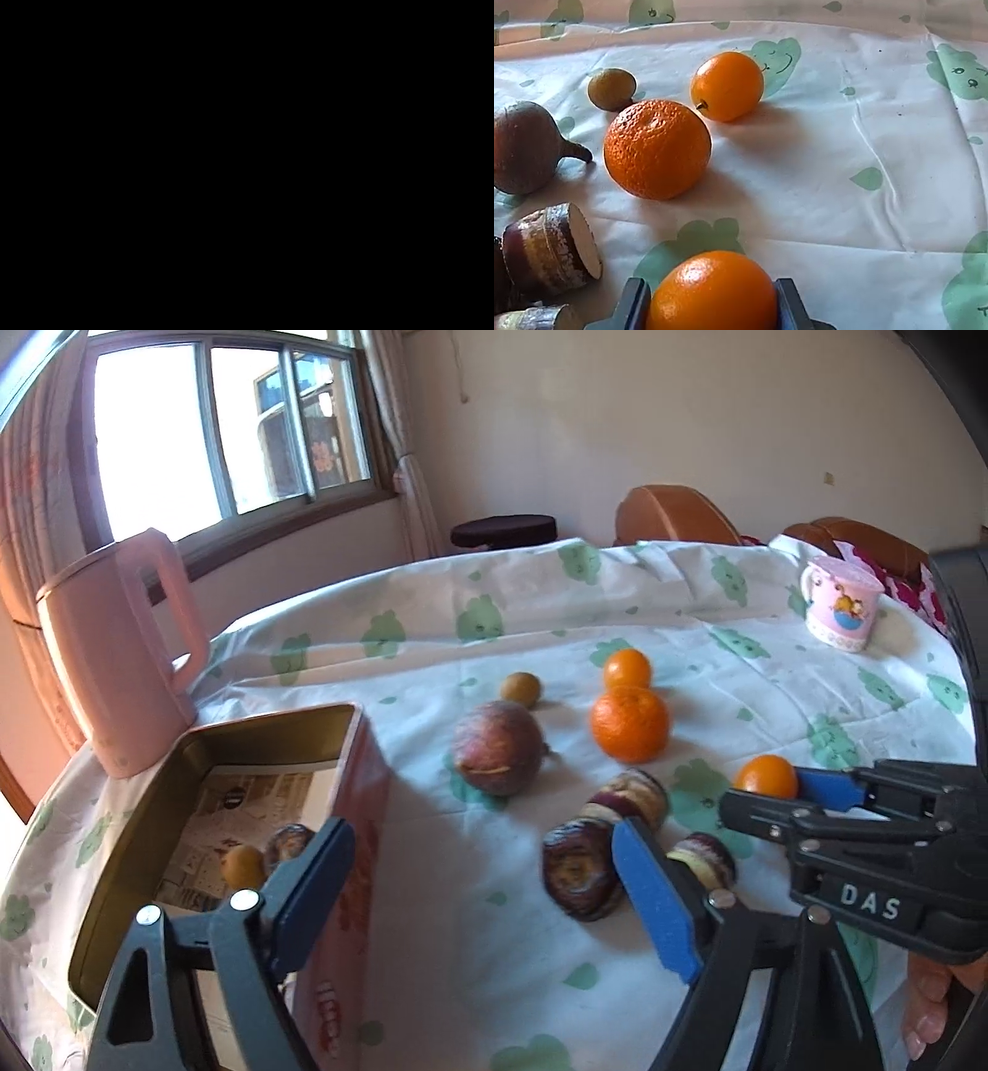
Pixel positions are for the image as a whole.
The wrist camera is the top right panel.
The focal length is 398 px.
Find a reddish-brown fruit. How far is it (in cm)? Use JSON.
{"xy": [521, 148], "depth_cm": 17.2}
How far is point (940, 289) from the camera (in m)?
0.121
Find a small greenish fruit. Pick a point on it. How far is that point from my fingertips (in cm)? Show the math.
Where the fingertips would meet: pixel (709, 295), depth ≈ 12.9 cm
Small greenish fruit: pixel (611, 89), depth ≈ 22.6 cm
Ahead = object depth − fingertip depth = 22.6 − 12.9 = 9.7 cm
Right of the fingertips ≈ -5.7 cm
Down from the fingertips ≈ -9.4 cm
Total distance = √(ahead² + right² + down²) = √(9.7² + (-5.7)² + (-9.4)²) = 14.7 cm
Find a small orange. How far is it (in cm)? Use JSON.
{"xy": [712, 311], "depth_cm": 9.9}
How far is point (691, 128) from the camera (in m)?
0.163
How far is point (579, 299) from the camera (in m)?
0.148
